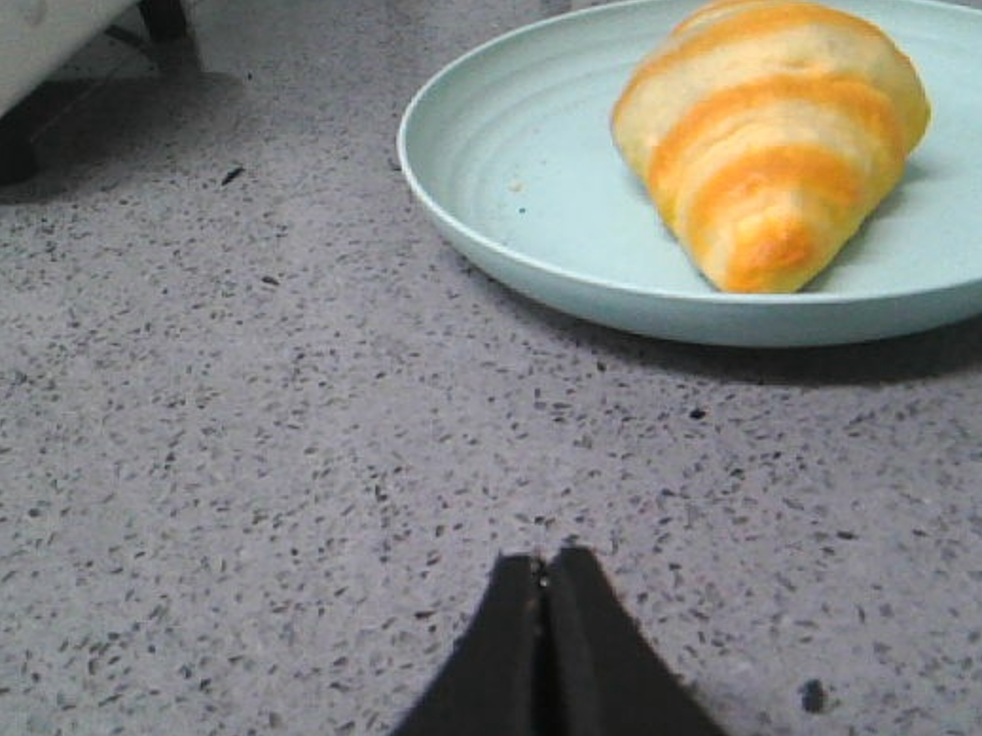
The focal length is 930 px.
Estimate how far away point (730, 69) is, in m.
0.238
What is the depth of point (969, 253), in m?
0.238
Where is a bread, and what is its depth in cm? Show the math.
Pixel: (776, 114)
Opposite edges: (669, 228), (871, 25)
Size in the image = √((871 − 669)² + (228 − 25)²) = 286 px
True size ≈ 7.3 cm
Distance = focal length × true size ÷ size in the image = 930 × 7.3 ÷ 286 = 23.7 cm
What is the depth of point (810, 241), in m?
0.218
